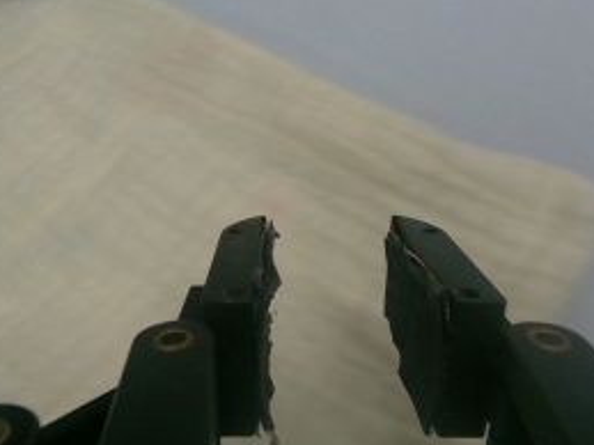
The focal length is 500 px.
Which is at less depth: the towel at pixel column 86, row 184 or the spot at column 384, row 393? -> spot at column 384, row 393
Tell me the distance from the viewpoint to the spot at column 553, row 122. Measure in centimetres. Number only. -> 16.9
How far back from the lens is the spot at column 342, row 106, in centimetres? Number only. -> 18.2
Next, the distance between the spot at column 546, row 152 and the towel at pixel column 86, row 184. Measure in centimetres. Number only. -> 15.6
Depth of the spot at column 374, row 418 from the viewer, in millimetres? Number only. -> 127
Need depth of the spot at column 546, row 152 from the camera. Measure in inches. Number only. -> 6.4
